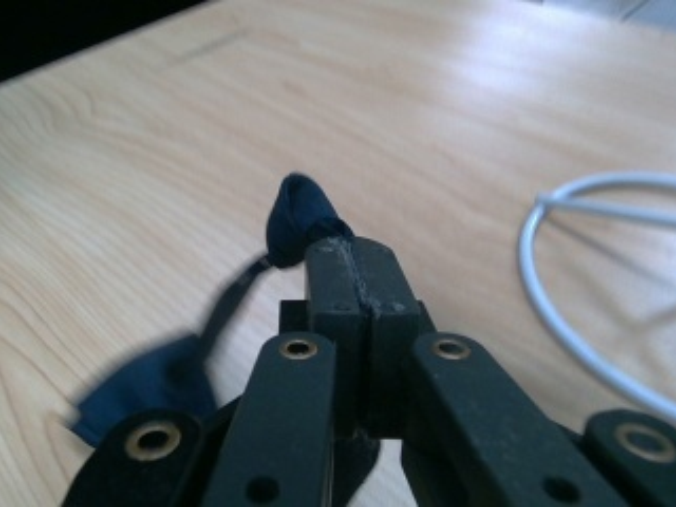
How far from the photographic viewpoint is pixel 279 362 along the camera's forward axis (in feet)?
0.226

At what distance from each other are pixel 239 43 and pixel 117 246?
220mm

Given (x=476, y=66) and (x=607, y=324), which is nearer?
(x=607, y=324)

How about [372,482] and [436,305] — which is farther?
[436,305]

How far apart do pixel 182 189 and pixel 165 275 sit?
0.059 meters

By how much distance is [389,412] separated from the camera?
0.274 ft

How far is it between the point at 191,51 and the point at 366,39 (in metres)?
0.137

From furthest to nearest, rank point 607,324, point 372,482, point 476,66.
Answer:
point 476,66 > point 607,324 > point 372,482

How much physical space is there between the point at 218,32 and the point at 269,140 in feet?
0.547

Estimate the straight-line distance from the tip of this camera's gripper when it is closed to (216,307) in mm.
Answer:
93

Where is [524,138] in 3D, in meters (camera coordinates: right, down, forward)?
(0.106, -0.066, 0.269)

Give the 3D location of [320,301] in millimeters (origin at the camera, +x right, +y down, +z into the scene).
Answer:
(-3, 9, 86)

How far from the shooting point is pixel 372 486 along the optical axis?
0.469 ft

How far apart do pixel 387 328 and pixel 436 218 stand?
5.96 inches

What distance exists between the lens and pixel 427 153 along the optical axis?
0.260 m

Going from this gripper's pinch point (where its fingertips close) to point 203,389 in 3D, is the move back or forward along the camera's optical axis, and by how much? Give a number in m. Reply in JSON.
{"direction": "forward", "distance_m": 0.049}

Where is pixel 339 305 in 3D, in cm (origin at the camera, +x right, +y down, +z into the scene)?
(0.0, 0.9, 8.5)

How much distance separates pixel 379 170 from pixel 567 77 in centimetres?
16.7

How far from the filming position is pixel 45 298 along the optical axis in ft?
0.623

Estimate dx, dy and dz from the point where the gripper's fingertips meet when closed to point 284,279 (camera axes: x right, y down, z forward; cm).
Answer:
(-2.5, 0.5, 8.6)

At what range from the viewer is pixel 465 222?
222 millimetres

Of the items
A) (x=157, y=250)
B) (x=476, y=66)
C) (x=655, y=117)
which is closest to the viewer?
(x=157, y=250)

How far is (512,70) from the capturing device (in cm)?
32.5

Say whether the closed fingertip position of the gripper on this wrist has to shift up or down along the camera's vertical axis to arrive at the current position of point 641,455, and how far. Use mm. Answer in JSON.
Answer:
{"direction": "down", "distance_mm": 17}

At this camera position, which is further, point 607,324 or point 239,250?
point 239,250

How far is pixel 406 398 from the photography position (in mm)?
80

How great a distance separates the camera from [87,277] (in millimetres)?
198
